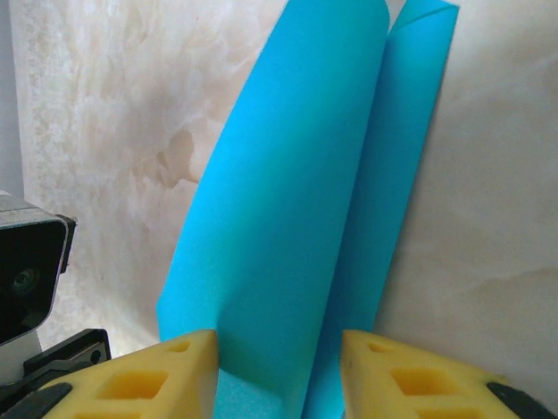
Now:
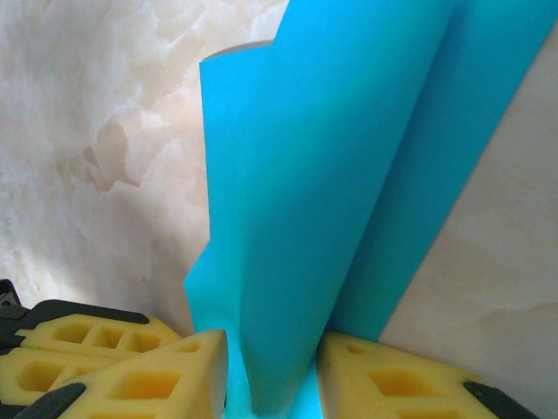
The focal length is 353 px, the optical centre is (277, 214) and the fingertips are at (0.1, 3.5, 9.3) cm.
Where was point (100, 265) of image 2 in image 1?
[159, 255]
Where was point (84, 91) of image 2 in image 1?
[163, 106]
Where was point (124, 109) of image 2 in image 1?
[194, 119]
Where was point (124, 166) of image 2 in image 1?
[189, 166]
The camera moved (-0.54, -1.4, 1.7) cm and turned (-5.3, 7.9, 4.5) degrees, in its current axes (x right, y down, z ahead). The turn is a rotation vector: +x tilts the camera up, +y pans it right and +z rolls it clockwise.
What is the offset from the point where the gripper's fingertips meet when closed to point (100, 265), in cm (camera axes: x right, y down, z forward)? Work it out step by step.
In image 1: (159, 255)
Lens distortion: small
Without the rotation = (159, 255) rotated by (5.3, -7.9, -4.5) degrees = (106, 235)
Parallax in y = 235 − 265 = -30 px
Pixels from centre = 235 − 214 = 21 px
Depth = (focal length × move down − pixels from centre × move ahead) ÷ parallax = (353 × (-1.4) − 21 × 1.7) ÷ (-30) = (-494.2 − 35.7) ÷ (-30) = -529.9 ÷ (-30) = 17.7 cm
Right of the camera = (x − centre x) × depth ÷ focal length = (100 − 277) × 17.7 ÷ 353 = -8.9 cm
Down from the camera = (y − centre y) × depth ÷ focal length = (265 − 214) × 17.7 ÷ 353 = 2.6 cm
From the fingertips = (right, down, depth) − fingertips = (-8.9, 2.6, 17.7) − (0.1, 3.5, 9.3) = (-9.0, -0.9, 8.4) cm
If I closed now, would that point be between the fingertips? no
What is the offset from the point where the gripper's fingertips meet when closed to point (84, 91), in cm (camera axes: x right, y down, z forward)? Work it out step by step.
In image 1: (163, 106)
Lens distortion: small
Without the rotation = (163, 106) rotated by (5.3, -7.9, -4.5) degrees = (91, 74)
Parallax in y = 74 − 91 = -17 px
Pixels from centre = 74 − 214 = -140 px
Depth = (focal length × move down − pixels from centre × move ahead) ÷ parallax = (353 × (-1.4) − (-140) × 1.7) ÷ (-17) = (-494.2 − (-238)) ÷ (-17) = -256.2 ÷ (-17) = 15.1 cm
Right of the camera = (x − centre x) × depth ÷ focal length = (84 − 277) × 15.1 ÷ 353 = -8.3 cm
Down from the camera = (y − centre y) × depth ÷ focal length = (91 − 214) × 15.1 ÷ 353 = -5.3 cm
From the fingertips = (right, down, depth) − fingertips = (-8.3, -5.3, 15.1) − (0.1, 3.5, 9.3) = (-8.4, -8.8, 5.8) cm
If I closed now, would that point be between the fingertips? no
